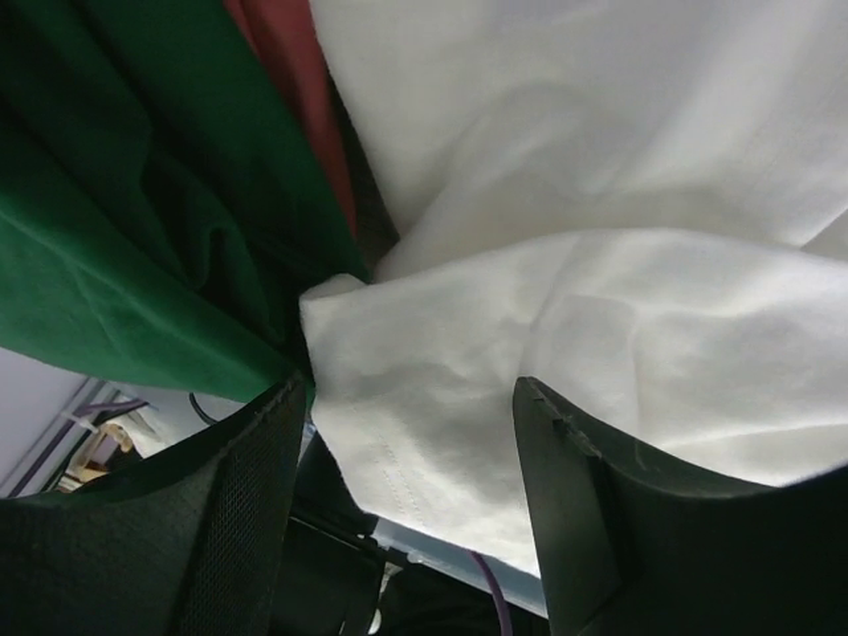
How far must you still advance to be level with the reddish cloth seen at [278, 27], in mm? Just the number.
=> 46
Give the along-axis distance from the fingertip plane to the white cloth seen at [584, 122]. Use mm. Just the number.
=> 24
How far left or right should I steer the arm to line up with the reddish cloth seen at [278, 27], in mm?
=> 30 left
